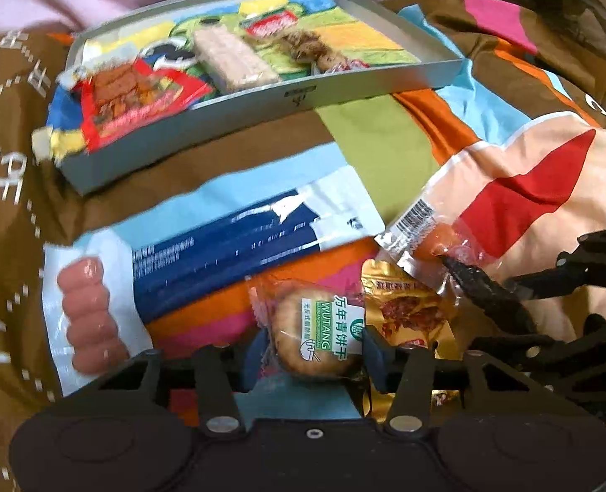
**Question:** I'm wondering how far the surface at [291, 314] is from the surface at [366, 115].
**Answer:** 0.167 metres

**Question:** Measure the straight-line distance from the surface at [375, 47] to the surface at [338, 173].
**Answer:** 0.214 metres

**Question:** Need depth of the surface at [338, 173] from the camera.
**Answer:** 0.175 metres

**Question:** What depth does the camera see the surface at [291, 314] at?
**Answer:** 0.139 metres

